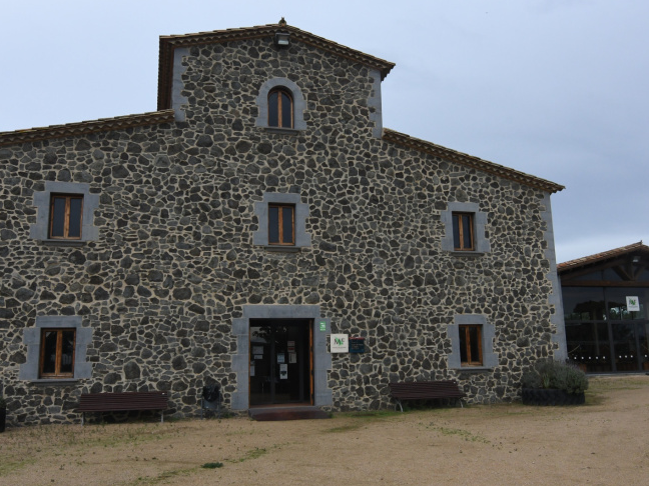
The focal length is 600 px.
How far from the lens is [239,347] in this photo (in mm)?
12473

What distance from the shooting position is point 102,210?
1225 centimetres

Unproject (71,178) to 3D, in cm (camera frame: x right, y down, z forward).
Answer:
(-513, -132, 1224)

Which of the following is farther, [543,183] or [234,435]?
[543,183]

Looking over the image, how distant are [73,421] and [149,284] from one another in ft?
9.62

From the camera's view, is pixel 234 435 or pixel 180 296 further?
pixel 180 296

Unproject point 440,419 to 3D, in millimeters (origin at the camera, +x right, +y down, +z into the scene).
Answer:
(2285, 3484, 11778)

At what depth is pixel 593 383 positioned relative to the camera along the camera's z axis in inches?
698

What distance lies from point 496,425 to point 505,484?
4468 mm

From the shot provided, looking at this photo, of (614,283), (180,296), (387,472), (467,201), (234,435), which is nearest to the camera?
(387,472)

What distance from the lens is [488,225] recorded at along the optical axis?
14667 mm

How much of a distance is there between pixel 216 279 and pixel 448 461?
6540 millimetres

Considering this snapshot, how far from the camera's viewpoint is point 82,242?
12023 millimetres

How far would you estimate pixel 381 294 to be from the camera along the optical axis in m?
13.5

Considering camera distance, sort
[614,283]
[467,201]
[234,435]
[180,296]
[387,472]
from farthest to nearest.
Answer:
[614,283]
[467,201]
[180,296]
[234,435]
[387,472]

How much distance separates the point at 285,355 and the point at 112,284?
4.04 metres

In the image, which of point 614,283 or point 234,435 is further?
point 614,283

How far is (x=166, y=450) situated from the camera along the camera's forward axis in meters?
8.84

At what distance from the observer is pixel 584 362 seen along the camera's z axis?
19.7 m

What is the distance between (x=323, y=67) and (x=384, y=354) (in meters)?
6.83

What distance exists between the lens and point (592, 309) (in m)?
20.2

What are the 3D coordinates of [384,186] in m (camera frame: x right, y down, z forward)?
(1.40, -1.33, 13.99)

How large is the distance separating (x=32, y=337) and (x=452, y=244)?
9.20 metres
